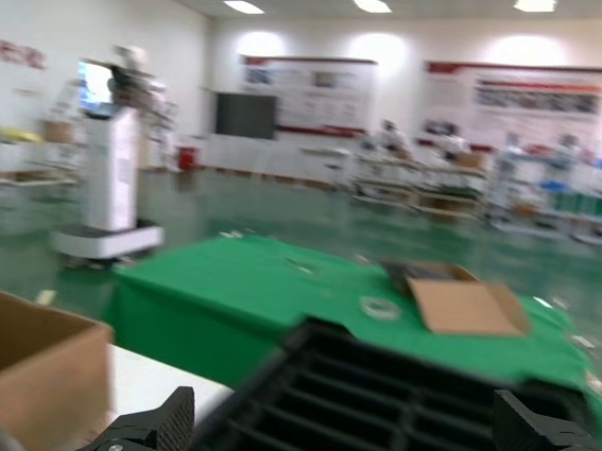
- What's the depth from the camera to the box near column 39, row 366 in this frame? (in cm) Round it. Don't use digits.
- forty-one centimetres
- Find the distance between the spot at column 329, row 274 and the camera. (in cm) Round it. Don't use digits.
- one hundred thirty-one centimetres
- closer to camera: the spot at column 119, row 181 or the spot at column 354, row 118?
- the spot at column 119, row 181
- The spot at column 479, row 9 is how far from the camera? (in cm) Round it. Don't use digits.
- five hundred ninety-four centimetres
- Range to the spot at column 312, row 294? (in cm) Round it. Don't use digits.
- one hundred thirteen centimetres
